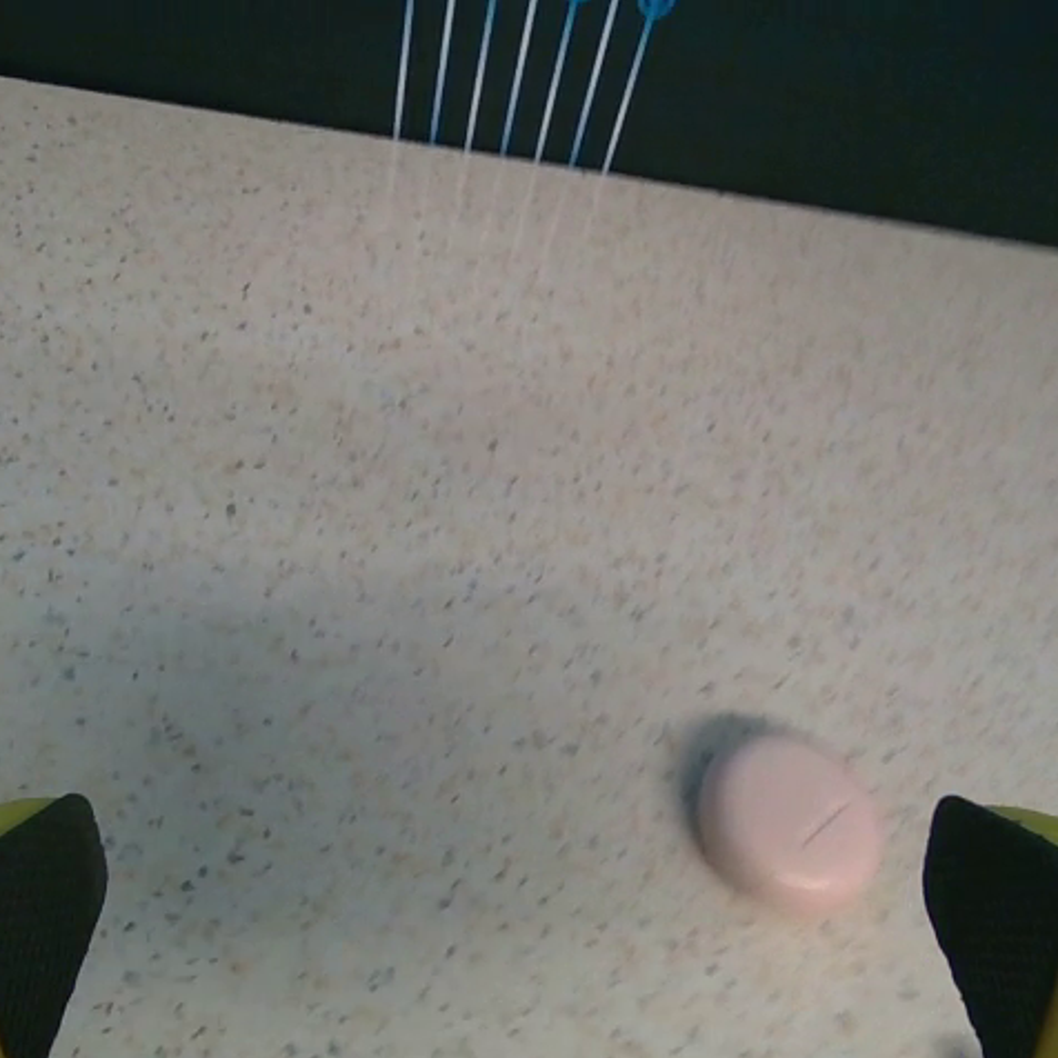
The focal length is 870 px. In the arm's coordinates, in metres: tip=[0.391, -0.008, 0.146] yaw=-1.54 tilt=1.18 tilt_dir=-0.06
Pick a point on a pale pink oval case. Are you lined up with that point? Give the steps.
Pale pink oval case: at (790, 823)
Where the gripper would land if lowered straight down: (386, 1053)
Gap right in the picture ≈ 0.099 m
Gap up in the picture ≈ 0.054 m
Picture right, in the arm's axes = (cos(yaw), sin(yaw)) = (cos(-1.54), sin(-1.54)) = (0.031, -1.000)
Picture up, in the arm's axes = (-sin(yaw), cos(yaw)) = (1.000, 0.031)
Move = gap right × picture right + gap up × picture up = 0.099 × (0.031, -1.000) + 0.054 × (1.000, 0.031) = (0.057, -0.097) m
New position = tip + move = (0.391, -0.008) + (0.057, -0.097) = (0.448, -0.105) m
Length of the move = √(0.057² + (-0.097)²) = 0.113 m
Lined up (within 0.02 m)? 0.113 ≥ 0.02, so no
